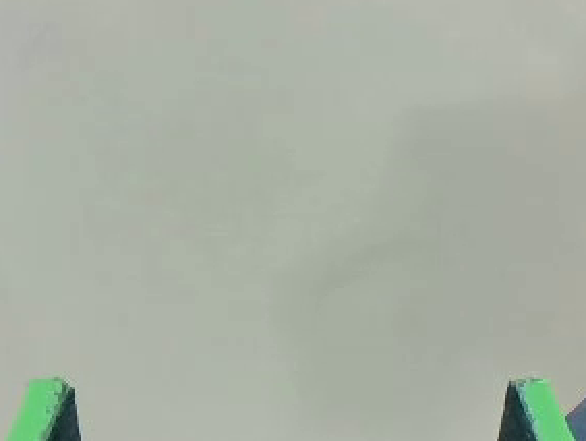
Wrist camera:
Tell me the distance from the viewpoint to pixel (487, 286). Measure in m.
0.403 m
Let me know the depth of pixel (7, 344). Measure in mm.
389 mm
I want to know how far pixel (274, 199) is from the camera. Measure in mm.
383 mm
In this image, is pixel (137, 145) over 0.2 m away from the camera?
yes
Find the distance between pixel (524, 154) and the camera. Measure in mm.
388 mm
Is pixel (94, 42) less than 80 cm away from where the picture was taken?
yes
